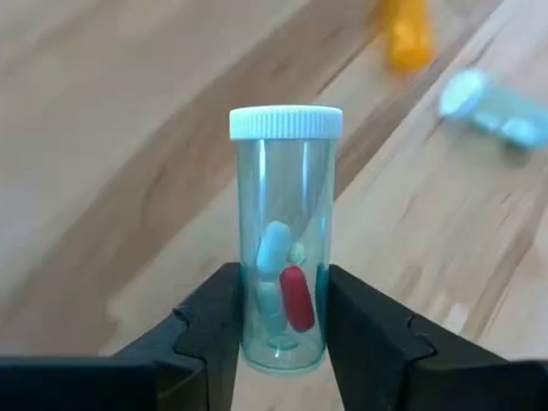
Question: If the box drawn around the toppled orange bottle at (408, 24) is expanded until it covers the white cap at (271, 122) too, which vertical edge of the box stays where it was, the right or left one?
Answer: right

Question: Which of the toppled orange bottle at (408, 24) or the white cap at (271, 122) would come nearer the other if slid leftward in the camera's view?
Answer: the toppled orange bottle

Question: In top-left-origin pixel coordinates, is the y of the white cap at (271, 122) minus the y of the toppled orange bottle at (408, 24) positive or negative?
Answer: positive

